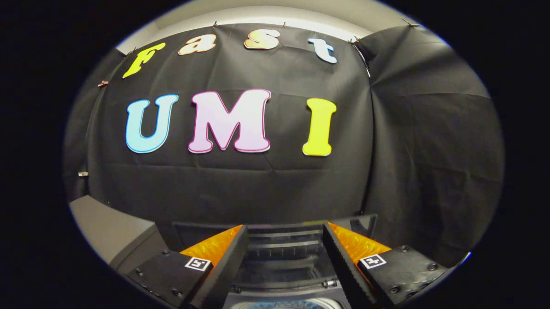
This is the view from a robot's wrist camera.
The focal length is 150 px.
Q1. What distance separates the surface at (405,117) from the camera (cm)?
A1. 52.3 centimeters

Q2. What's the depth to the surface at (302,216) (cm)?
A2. 67.6 centimeters

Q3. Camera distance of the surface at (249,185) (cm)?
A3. 63.7 centimeters

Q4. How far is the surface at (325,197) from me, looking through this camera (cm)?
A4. 69.7 centimeters

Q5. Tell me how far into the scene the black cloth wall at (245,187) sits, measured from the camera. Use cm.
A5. 63.3 centimeters

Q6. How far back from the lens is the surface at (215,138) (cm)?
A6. 61.2 centimeters

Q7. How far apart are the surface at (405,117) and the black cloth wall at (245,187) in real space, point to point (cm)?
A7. 85.9 centimeters

